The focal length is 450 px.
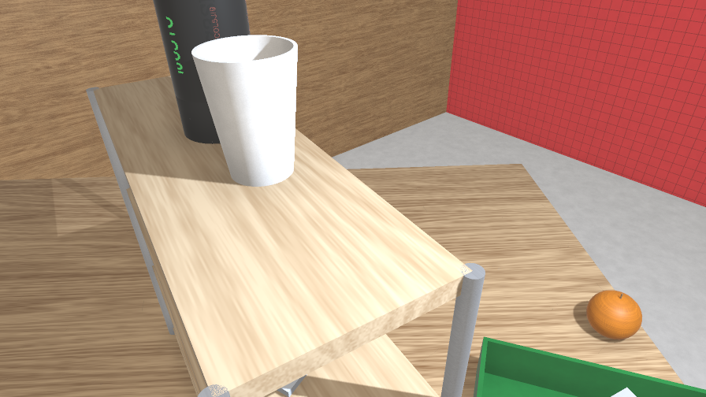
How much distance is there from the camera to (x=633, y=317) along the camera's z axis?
72.5 cm

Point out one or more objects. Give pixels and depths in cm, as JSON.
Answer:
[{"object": "cup", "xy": [252, 103], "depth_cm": 31.3}]

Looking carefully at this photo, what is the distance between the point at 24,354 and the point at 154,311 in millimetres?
206

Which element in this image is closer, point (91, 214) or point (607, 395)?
point (607, 395)

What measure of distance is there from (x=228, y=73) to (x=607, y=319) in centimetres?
71.3

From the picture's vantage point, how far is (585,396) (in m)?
0.671

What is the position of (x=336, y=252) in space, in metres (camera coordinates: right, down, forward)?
(-0.010, 0.034, 0.289)

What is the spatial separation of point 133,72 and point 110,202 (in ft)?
4.091

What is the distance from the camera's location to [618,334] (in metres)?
0.732

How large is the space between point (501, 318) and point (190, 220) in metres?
0.649

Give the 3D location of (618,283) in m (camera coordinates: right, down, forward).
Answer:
(1.244, 0.400, 2.126)

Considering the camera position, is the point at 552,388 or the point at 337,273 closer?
the point at 337,273

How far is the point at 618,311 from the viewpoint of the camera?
0.729 m

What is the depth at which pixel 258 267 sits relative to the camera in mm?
278

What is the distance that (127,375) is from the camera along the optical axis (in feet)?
2.363

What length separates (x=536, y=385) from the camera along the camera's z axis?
27.20 inches

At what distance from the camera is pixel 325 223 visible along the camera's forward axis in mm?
316
